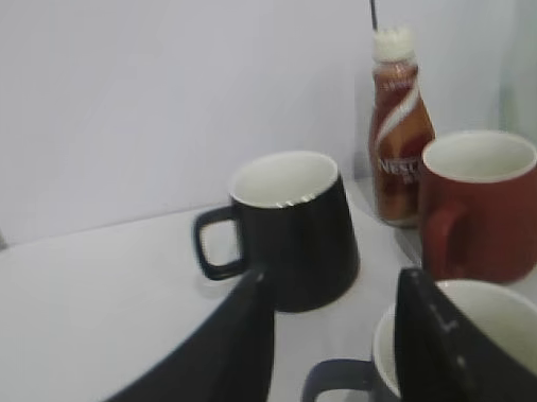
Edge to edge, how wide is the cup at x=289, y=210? 11.2 centimetres
